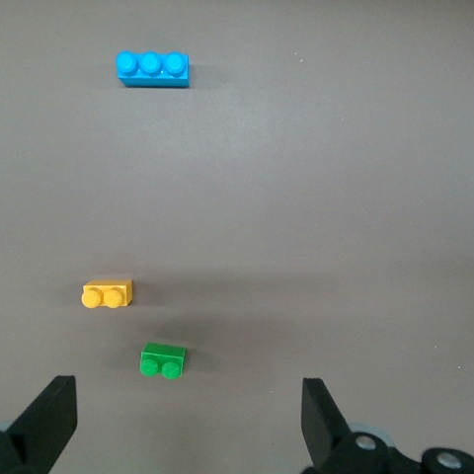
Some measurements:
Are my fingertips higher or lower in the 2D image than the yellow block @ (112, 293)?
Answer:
lower
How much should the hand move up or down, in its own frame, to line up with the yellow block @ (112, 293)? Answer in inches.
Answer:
1.7in down
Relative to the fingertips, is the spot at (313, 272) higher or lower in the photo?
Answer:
higher
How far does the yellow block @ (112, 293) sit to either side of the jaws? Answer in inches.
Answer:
5.3in left
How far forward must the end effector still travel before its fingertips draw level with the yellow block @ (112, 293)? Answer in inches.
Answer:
14.3in
